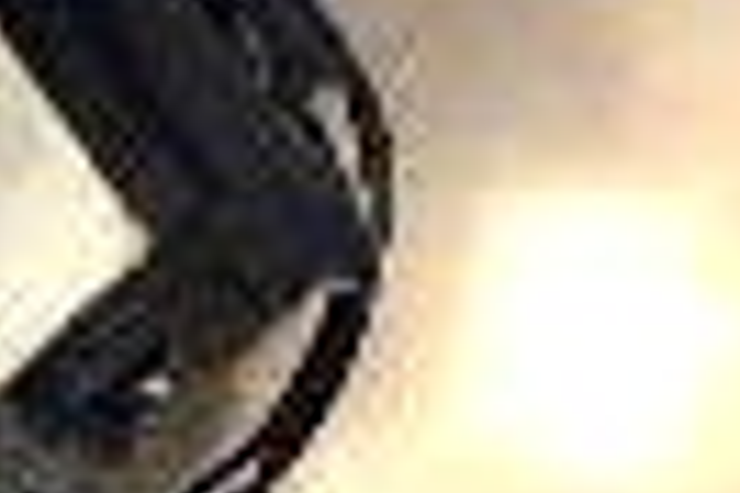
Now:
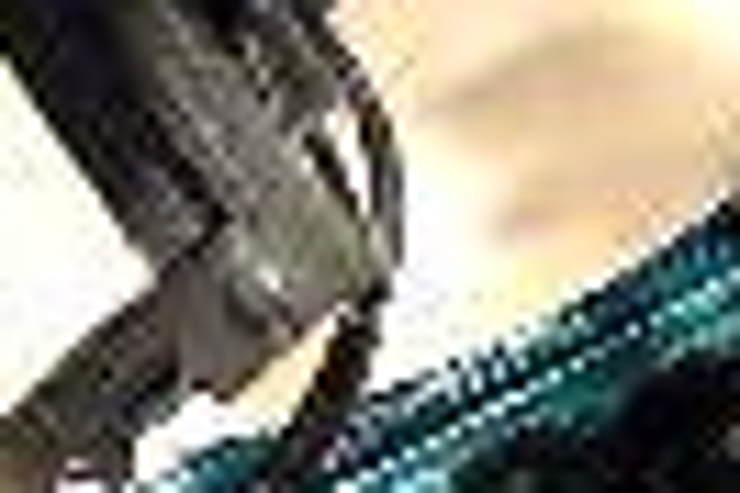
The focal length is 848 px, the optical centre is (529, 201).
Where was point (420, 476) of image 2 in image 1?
out of view
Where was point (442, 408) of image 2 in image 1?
out of view
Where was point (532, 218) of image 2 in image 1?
out of view
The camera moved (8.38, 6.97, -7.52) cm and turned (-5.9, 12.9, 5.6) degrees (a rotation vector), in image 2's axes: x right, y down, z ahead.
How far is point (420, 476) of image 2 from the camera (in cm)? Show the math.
Match in image 1: out of view, so can't triangulate
Depth by eye ~ 38.0 cm
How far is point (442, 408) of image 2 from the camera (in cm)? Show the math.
Match in image 1: out of view, so can't triangulate
Depth by eye ~ 37.4 cm
